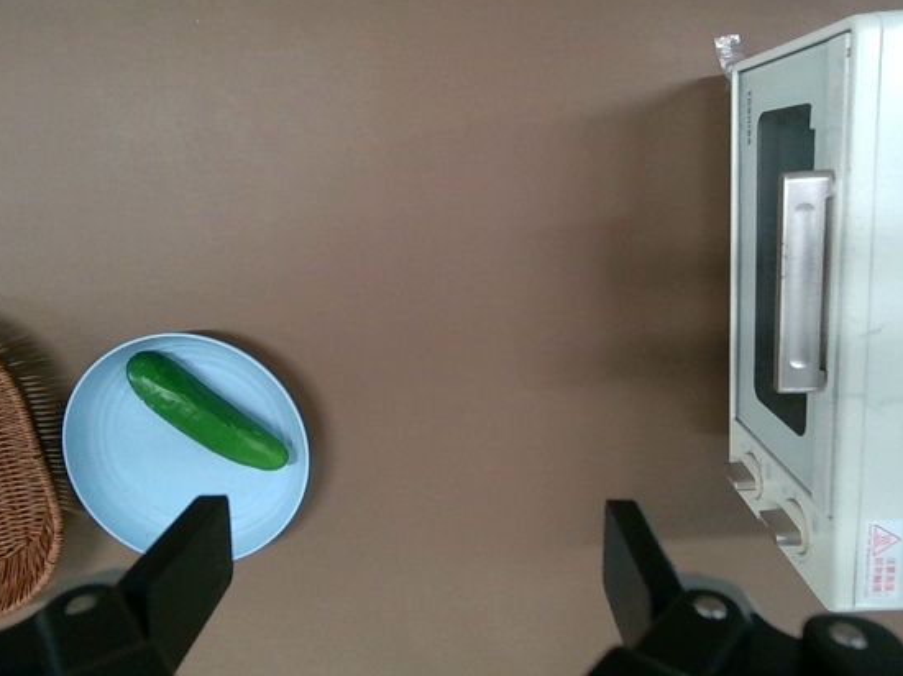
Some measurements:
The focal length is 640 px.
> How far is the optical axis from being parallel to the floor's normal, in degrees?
15
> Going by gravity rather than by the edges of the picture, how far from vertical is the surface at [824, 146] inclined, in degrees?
5
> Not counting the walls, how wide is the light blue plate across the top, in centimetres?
21.1
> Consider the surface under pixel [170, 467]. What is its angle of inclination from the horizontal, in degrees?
1
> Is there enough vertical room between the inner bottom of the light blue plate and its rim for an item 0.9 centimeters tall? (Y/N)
Y
